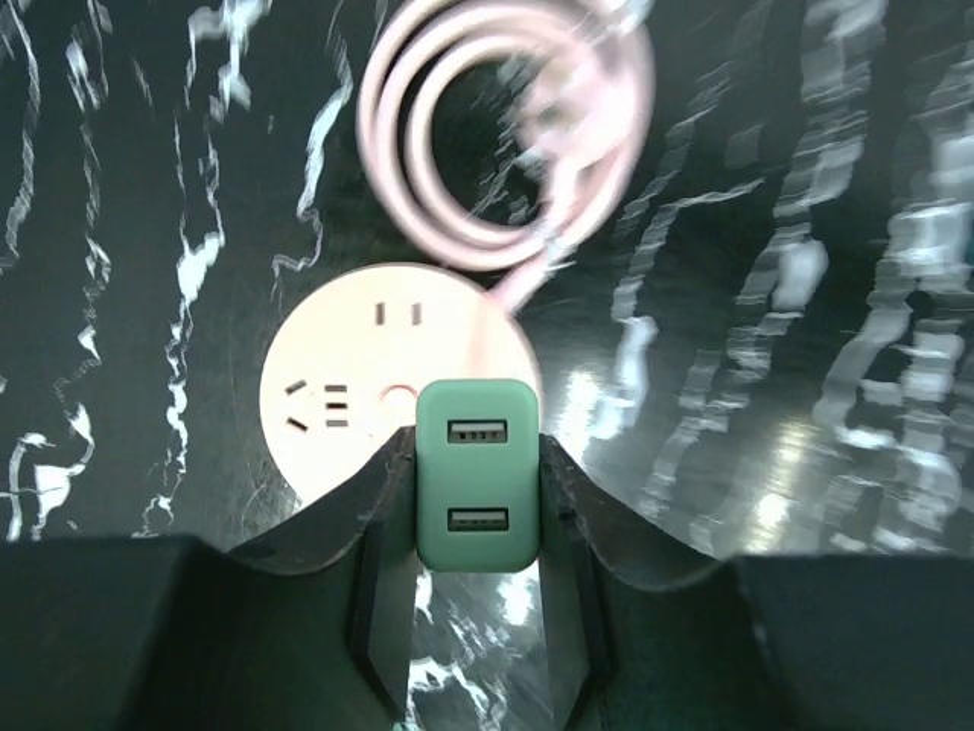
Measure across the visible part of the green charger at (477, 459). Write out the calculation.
Actual size ≈ 4.1 cm
Endpoints: (477, 379), (477, 571)
Apparent size = 571 − 379 = 192 px
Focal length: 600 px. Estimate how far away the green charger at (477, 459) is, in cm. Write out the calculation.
Depth = focal length × actual size ÷ apparent size = 600 × 4.1 ÷ 192 = 12.8 cm
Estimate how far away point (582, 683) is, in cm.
6.7
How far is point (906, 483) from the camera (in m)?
0.25
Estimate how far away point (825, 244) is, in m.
0.24
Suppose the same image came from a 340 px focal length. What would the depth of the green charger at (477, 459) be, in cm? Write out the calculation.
Depth = focal length × actual size ÷ apparent size = 340 × 4.1 ÷ 192 = 7.3 cm
